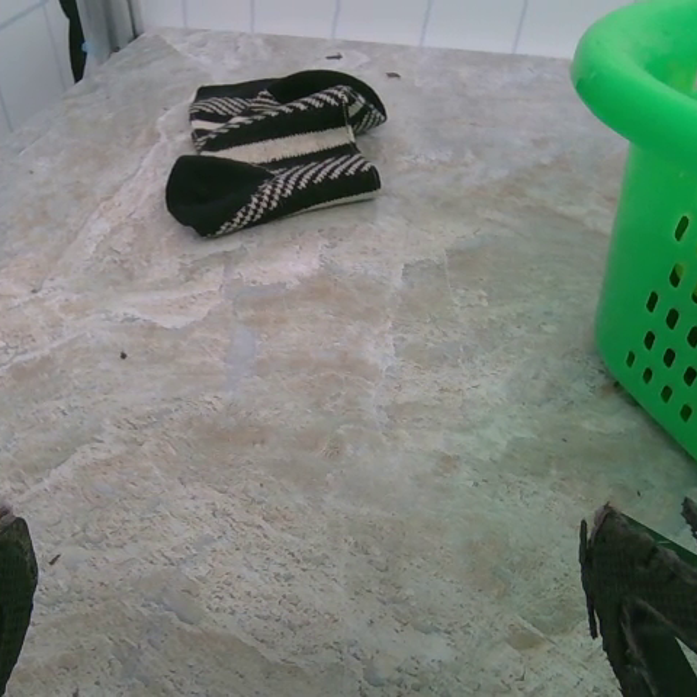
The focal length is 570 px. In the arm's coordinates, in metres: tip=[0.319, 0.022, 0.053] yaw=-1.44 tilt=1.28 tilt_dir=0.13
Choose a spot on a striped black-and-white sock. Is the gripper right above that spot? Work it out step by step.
Striped black-and-white sock: pixel (275, 153)
Spot straight below the gripper: (303, 651)
Gap right in the picture ≈ -0.014 m
Gap up in the picture ≈ 0.214 m
Picture right, in the arm's axes = (cos(yaw), sin(yaw)) = (cos(-1.44), sin(-1.44)) = (0.130, -0.991)
Picture up, in the arm's axes = (-sin(yaw), cos(yaw)) = (0.991, 0.130)
Move = gap right · picture right + gap up · picture up = -0.014 · (0.130, -0.991) + 0.214 · (0.991, 0.130) = (0.210, 0.042) m
New position = tip + move = (0.319, 0.022) + (0.210, 0.042) = (0.529, 0.064) m
Length of the move = √(0.210² + 0.042²) = 0.214 m
Lined up (within 0.02 m)? 0.214 ≥ 0.02, so no
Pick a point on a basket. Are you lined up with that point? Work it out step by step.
Basket: pixel (696, 218)
Spot straight below the gripper: (303, 651)
Gap right in the picture ≈ 0.094 m
Gap up in the picture ≈ 0.075 m
Picture right, in the arm's axes = (cos(yaw), sin(yaw)) = (cos(-1.44), sin(-1.44)) = (0.130, -0.991)
Picture up, in the arm's axes = (-sin(yaw), cos(yaw)) = (0.991, 0.130)
Move = gap right · picture right + gap up · picture up = 0.094 · (0.130, -0.991) + 0.075 · (0.991, 0.130) = (0.087, -0.083) m
New position = tip + move = (0.319, 0.022) + (0.087, -0.083) = (0.406, -0.061) m
Length of the move = √(0.087² + (-0.083)²) = 0.120 m
Lined up (within 0.02 m)? 0.120 ≥ 0.02, so no
